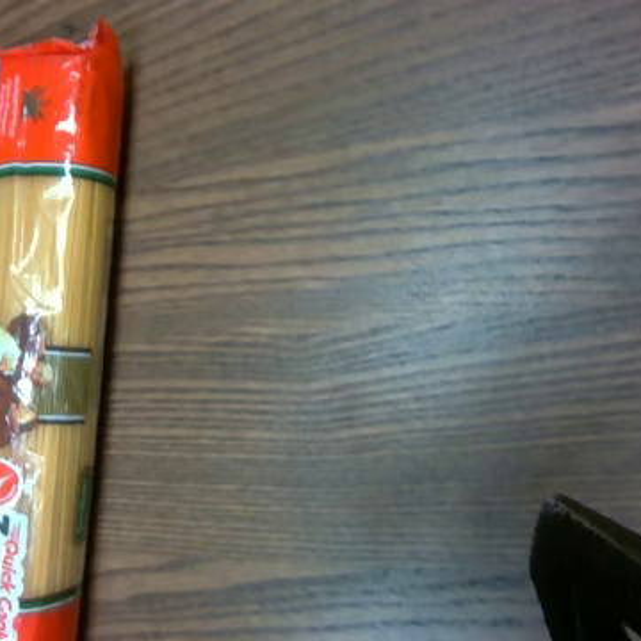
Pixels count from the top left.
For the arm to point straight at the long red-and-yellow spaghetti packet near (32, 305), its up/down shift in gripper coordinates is 25 mm down.
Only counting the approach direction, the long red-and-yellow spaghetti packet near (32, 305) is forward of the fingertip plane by 150 mm.
